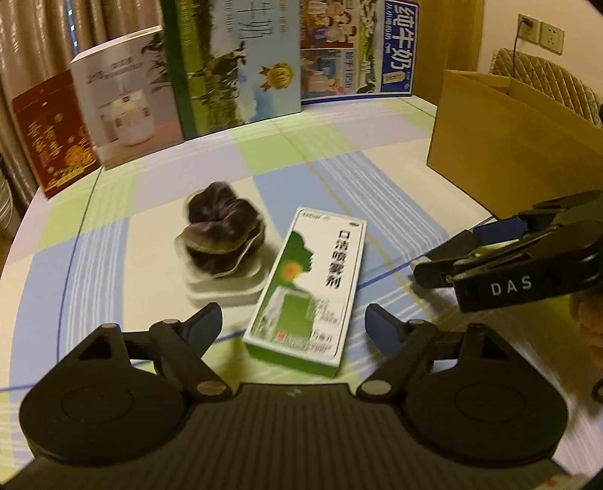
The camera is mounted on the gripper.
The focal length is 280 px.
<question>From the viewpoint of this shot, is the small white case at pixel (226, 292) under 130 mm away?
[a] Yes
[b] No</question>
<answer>b</answer>
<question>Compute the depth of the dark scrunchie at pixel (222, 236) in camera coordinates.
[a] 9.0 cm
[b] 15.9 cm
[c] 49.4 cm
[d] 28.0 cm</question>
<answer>b</answer>
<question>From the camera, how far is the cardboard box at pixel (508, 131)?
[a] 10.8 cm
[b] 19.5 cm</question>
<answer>b</answer>
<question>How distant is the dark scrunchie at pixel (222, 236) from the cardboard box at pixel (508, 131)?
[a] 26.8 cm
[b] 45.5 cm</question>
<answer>a</answer>
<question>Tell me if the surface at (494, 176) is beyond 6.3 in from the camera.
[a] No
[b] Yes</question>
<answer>b</answer>
